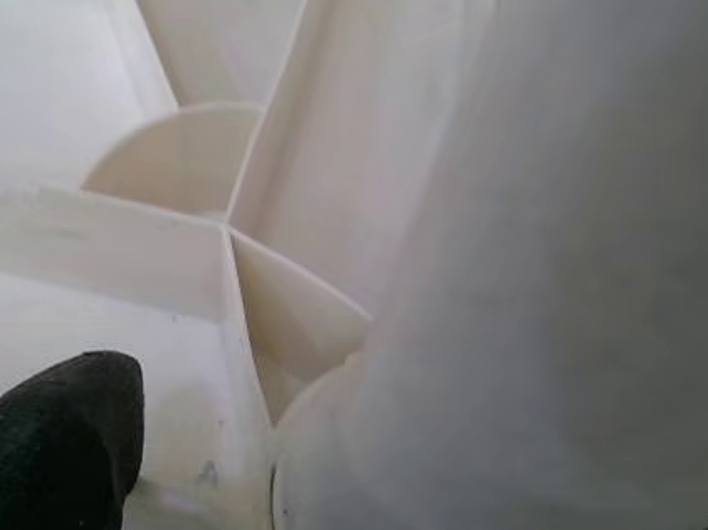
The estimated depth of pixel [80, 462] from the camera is 0.071 metres.
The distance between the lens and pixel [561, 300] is 0.060 metres.
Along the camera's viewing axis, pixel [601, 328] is 0.059 metres out.
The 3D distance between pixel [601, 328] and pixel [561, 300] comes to 0.004 metres.
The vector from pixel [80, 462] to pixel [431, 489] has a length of 0.038 metres.
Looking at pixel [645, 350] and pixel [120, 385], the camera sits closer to pixel [645, 350].
